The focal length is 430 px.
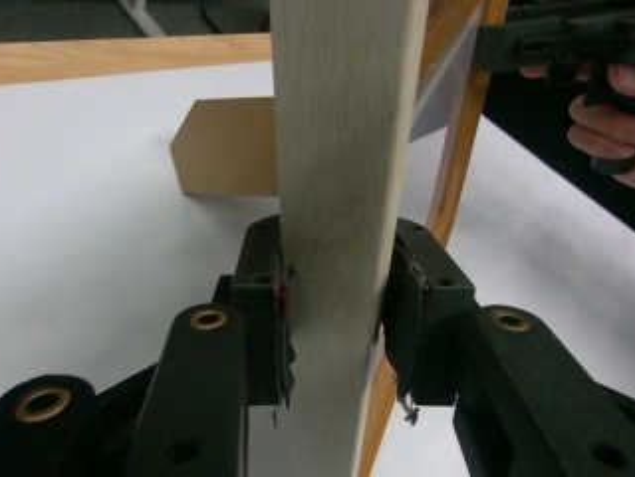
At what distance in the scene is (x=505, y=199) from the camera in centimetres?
42.6

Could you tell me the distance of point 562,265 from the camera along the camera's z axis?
38.7 cm

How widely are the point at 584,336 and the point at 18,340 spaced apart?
1.197ft

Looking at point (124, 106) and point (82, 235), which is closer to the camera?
point (82, 235)

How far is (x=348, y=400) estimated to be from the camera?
0.337 feet

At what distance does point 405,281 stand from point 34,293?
0.190 metres

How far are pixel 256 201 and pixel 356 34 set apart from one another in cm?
23.3

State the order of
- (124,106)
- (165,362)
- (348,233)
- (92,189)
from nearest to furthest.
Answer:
1. (165,362)
2. (348,233)
3. (92,189)
4. (124,106)

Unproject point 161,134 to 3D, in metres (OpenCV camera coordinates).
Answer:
(-0.112, -0.075, 0.304)

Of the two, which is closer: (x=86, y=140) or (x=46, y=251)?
(x=46, y=251)

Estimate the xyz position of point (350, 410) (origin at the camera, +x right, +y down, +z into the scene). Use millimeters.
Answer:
(8, 42, 105)

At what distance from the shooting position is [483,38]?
23.6 centimetres

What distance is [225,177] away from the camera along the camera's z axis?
243 millimetres

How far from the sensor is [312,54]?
2.75 inches

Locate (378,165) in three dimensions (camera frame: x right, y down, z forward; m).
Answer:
(0.010, -0.013, 0.076)

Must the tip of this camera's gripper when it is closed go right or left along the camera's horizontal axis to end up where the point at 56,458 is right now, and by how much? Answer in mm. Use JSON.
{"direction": "left", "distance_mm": 32}

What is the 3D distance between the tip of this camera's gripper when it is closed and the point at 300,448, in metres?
0.053

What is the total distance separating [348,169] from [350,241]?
1.4 cm

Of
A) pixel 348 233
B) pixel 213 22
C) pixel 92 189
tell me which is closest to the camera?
pixel 348 233

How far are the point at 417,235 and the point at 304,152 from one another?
0.035 meters

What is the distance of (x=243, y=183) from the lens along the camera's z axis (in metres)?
0.233

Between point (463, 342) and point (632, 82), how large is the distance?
0.809 ft

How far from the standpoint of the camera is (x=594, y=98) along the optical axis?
26.2cm

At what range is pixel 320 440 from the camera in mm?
117

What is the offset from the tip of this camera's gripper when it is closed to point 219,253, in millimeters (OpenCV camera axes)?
(-62, 1, 140)

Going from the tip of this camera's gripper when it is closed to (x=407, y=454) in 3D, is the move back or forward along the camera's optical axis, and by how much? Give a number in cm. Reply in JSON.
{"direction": "forward", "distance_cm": 10.4}
